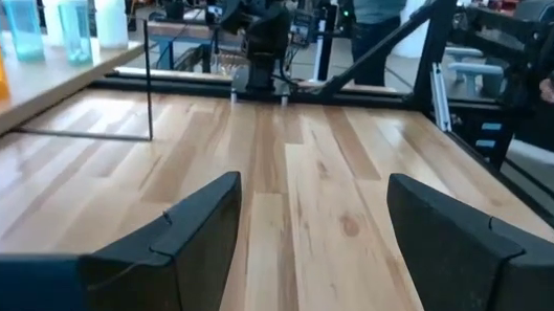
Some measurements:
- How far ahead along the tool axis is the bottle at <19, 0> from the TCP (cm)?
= 23.0
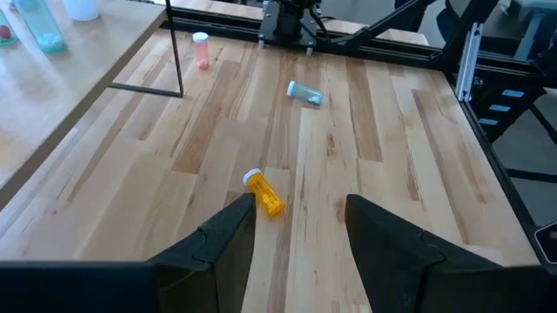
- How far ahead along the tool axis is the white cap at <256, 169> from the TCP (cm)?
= 23.7
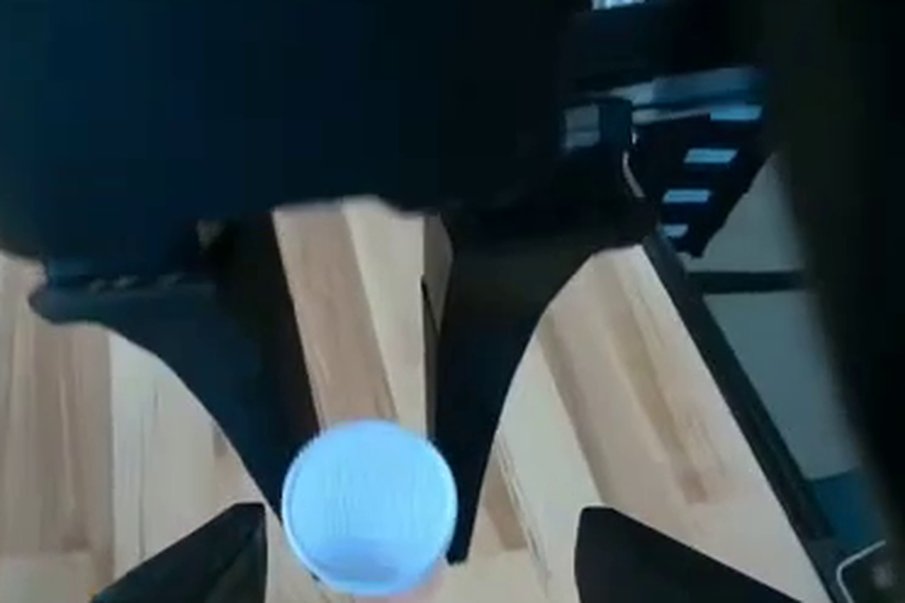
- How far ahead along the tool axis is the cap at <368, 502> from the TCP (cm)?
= 0.8
